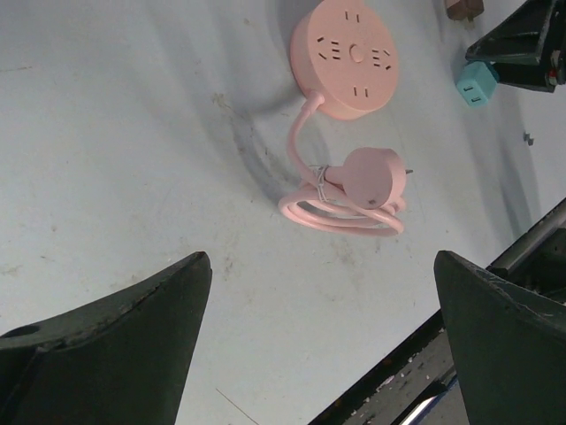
In a horizontally flipped copy of this image, which side of the pink corded plug seen at (355,190) would the teal plug seen at (478,81) be on, right or left?
A: right
B: left
=> B: left
If I slice the image with a vertical cut through the gripper, which piece, right or left, would contain the teal plug seen at (478,81)?
A: left
B: right
=> B: right
After mirroring the image top-to-bottom, which would appear higher, the pink corded plug seen at (355,190) or the teal plug seen at (478,81)?
A: the pink corded plug
B: the teal plug
=> A: the pink corded plug
After mirroring the image left-to-right, which would appear higher, the pink corded plug seen at (355,190) or the teal plug seen at (478,81)?
A: the teal plug
B: the pink corded plug
=> A: the teal plug
